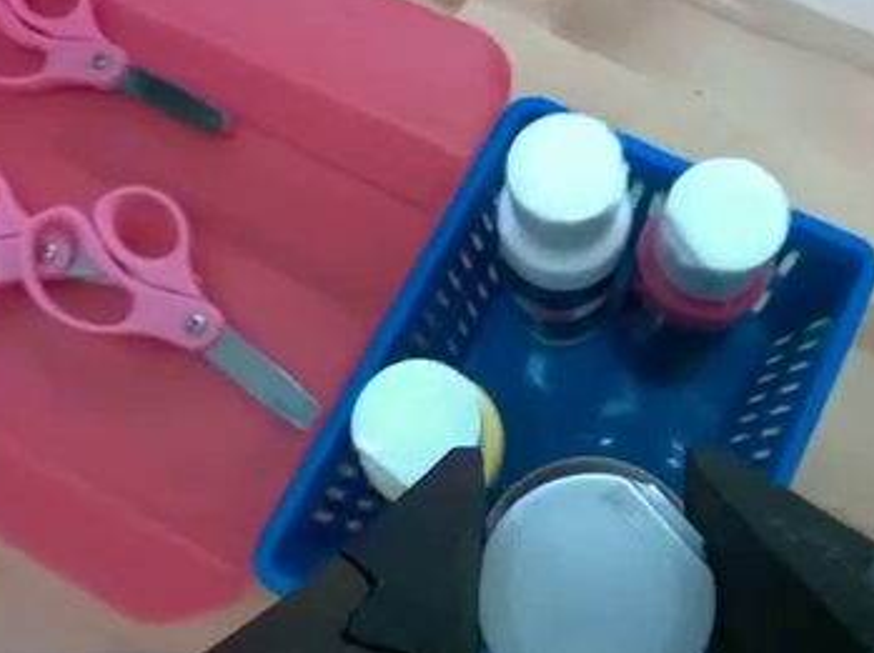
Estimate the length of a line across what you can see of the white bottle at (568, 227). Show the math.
Actual size ≈ 3.1 cm
Edges: (499, 227), (629, 227)
Size in the image = 629 − 499 = 130 px
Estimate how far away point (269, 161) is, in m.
0.301
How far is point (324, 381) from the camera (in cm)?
28.1
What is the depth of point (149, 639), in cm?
26.2
